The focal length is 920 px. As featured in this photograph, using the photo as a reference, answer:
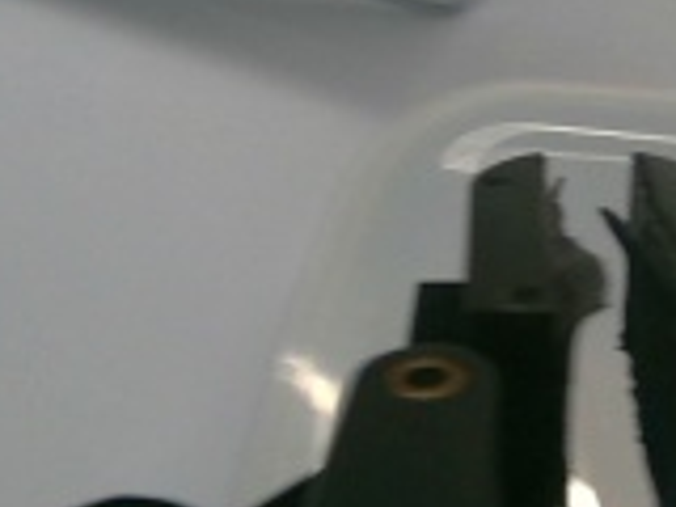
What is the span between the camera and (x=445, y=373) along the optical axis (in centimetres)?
7.3

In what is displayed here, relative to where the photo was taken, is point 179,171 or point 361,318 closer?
point 361,318

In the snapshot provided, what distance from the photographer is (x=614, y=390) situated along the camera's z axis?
0.184 meters

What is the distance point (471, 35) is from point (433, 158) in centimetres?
4.0

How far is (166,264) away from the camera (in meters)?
0.222

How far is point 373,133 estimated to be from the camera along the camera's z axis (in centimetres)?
23.0

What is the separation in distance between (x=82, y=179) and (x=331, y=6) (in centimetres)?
7.9

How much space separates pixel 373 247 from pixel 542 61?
0.068 meters

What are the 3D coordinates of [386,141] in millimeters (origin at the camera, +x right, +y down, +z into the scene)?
(12, -28, 228)

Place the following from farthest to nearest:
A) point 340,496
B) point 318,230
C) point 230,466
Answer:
point 318,230, point 230,466, point 340,496

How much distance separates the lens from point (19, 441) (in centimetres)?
20.8

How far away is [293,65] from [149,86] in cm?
3.8

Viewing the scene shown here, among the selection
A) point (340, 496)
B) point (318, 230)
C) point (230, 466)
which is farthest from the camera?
point (318, 230)

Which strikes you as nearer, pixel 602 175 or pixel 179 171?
pixel 602 175

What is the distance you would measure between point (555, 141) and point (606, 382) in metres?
0.064

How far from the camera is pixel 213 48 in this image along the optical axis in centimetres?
25.4

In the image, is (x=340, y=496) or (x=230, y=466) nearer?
(x=340, y=496)

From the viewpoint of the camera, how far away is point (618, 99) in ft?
0.726

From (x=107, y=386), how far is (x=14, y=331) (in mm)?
27

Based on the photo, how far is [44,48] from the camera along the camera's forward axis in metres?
0.265

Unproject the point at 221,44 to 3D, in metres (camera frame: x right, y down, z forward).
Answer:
(-0.030, -0.057, 0.254)

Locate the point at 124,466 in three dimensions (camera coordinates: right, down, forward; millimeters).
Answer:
(-42, 43, 200)

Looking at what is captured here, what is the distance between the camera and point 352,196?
0.728 ft
